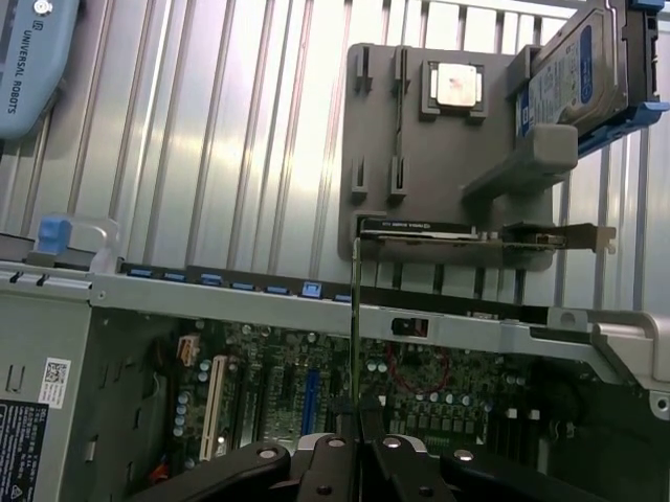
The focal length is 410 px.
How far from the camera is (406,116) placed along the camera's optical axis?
40.0 centimetres

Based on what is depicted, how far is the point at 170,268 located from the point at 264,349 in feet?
0.384

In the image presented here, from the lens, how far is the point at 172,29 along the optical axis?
41.3cm

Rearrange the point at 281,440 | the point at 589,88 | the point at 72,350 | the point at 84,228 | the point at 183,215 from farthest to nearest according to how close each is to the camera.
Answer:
1. the point at 183,215
2. the point at 281,440
3. the point at 589,88
4. the point at 84,228
5. the point at 72,350

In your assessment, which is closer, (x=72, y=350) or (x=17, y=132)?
(x=72, y=350)

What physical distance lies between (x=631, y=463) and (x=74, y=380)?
332 millimetres

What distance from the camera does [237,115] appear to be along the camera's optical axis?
40.6 cm

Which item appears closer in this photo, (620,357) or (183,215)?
(620,357)

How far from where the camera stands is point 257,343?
14.44 inches

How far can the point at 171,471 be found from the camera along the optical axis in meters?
0.332

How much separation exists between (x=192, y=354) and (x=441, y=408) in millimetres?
222

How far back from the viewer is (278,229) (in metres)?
0.394

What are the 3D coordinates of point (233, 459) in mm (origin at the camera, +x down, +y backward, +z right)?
(47, -95, -23)

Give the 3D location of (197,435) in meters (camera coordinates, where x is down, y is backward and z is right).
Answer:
(0.156, -0.356, -0.119)

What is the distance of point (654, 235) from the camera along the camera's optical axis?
414 mm

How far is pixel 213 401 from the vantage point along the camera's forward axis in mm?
351

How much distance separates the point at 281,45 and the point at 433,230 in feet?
0.832
